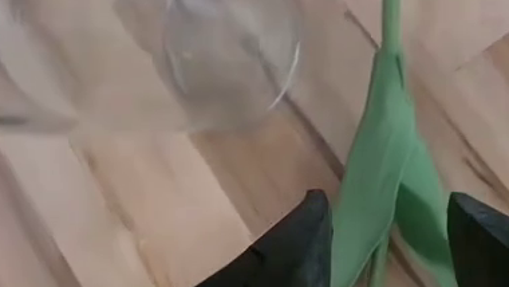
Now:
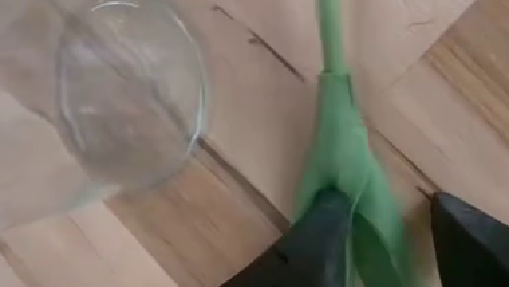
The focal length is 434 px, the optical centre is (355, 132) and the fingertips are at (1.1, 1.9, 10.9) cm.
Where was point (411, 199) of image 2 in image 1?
[457, 172]
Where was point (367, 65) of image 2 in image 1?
[433, 50]
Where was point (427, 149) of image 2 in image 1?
[479, 127]
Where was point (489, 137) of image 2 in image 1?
out of view
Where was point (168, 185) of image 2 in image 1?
[249, 130]
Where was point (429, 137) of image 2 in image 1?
[481, 118]
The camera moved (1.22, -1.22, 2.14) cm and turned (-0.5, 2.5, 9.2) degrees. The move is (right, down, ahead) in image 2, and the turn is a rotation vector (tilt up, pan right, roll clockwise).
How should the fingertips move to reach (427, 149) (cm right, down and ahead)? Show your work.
In image 1: (479, 127)
Lens distortion: small
With the camera's turn undone = (479, 127) rotated by (0.5, -2.5, -9.2) degrees = (456, 105)
Parallax in y = 105 − 149 = -44 px
Pixels from centre = 105 − 132 = -27 px
Depth = (focal length × move down − pixels from centre × move ahead) ÷ parallax = (434 × (-1.22) − (-27) × 2.14) ÷ (-44) = (-529.48 − (-57.78)) ÷ (-44) = -471.7 ÷ (-44) = 10.7 cm
Right of the camera = (x − centre x) × depth ÷ focal length = (427 − 355) × 10.7 ÷ 434 = 1.8 cm
Down from the camera = (y − centre y) × depth ÷ focal length = (149 − 132) × 10.7 ÷ 434 = 0.4 cm
Offset = (right, down, depth) − fingertips = (1.8, 0.4, 10.7) − (1.1, 1.9, 10.9) = (0.7, -1.5, -0.2) cm
Is that point where the fingertips would close? maybe
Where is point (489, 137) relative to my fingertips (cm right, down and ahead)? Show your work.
In image 1: out of view, so can't triangulate
Depth by eye ≈ 10.5 cm
Right of the camera = (x − centre x) × depth ÷ focal length = (489 − 355) × 10.5 ÷ 434 = 3.2 cm
Down from the camera = (y − centre y) × depth ÷ focal length = (137 − 132) × 10.5 ÷ 434 = 0.1 cm
Offset = (right, down, depth) − fingertips = (3.2, 0.1, 10.5) − (1.1, 1.9, 10.9) = (2.1, -1.8, -0.4) cm
Is that point where the fingertips would close? maybe
